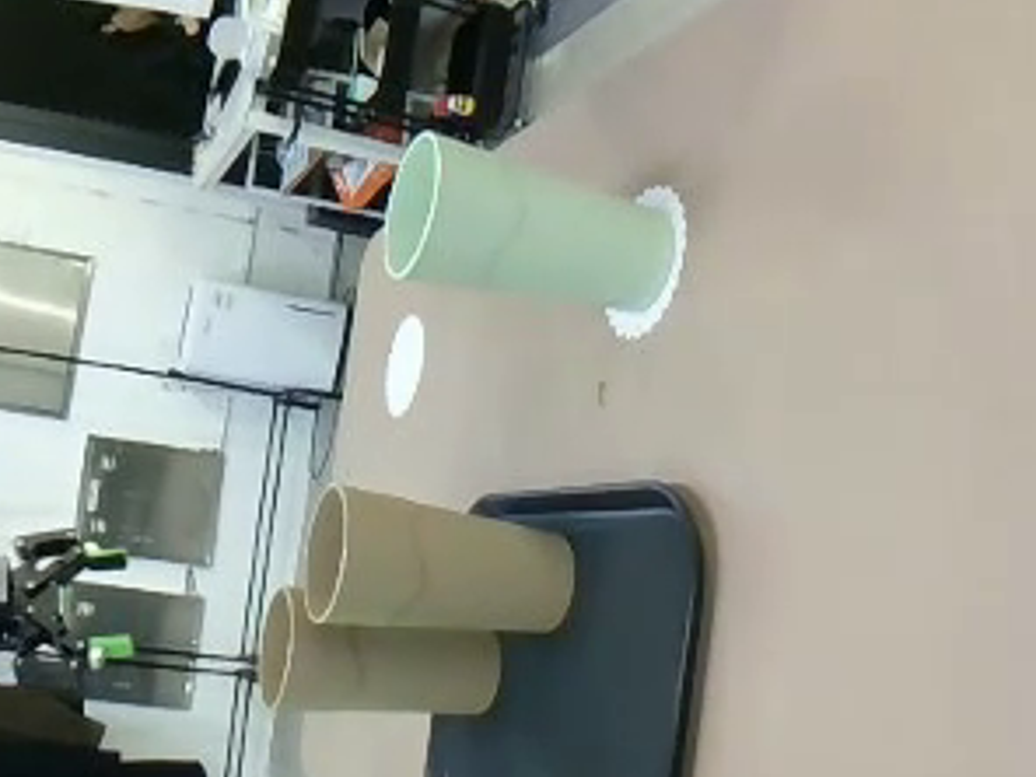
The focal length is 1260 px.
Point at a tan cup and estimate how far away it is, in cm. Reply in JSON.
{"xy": [386, 558], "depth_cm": 74.0}
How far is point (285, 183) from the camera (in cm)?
387.8
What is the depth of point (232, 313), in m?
4.630
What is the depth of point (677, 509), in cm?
67.4
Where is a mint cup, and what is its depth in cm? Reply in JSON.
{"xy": [474, 222], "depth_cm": 67.6}
